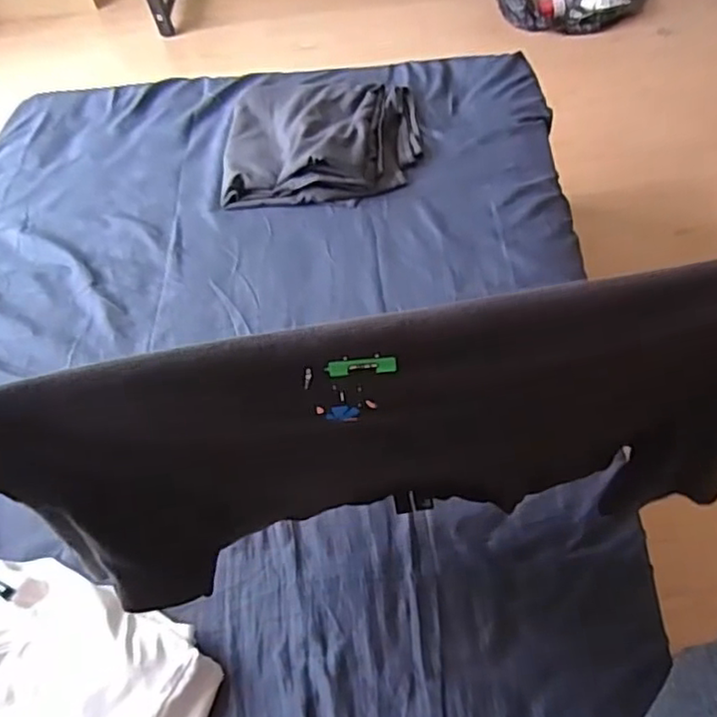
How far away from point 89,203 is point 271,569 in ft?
2.295

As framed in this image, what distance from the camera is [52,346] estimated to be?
90.4 cm

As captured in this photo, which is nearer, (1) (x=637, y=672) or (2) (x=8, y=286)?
(1) (x=637, y=672)

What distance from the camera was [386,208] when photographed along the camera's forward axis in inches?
38.39

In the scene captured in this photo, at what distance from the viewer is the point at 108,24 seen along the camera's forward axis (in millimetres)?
2164

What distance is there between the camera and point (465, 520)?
2.169 ft

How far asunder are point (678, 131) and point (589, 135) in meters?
0.198

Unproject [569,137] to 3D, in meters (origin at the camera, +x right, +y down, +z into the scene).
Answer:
(0.496, -0.507, 1.485)

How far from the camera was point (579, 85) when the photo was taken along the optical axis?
1.605 meters

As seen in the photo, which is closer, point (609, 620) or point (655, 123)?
point (609, 620)

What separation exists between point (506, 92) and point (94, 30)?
1606mm

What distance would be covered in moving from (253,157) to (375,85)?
25.5 cm

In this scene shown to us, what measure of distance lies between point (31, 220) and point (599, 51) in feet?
4.634

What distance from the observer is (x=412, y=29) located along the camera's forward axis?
1.890 meters

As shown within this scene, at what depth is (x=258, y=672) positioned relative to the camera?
61.1cm

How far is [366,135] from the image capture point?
1.022 metres

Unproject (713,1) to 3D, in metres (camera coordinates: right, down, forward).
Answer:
(0.945, -0.938, 1.689)

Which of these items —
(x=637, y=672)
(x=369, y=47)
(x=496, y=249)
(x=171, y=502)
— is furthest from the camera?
(x=369, y=47)

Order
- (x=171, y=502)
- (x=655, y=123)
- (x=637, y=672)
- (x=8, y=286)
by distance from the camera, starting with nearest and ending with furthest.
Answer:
(x=171, y=502) < (x=637, y=672) < (x=8, y=286) < (x=655, y=123)

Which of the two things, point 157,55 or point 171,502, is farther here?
point 157,55

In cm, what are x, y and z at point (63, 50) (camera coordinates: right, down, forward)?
(-88.5, -92.6, 212.7)

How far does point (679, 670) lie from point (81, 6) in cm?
262.6

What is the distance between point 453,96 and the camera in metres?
1.129
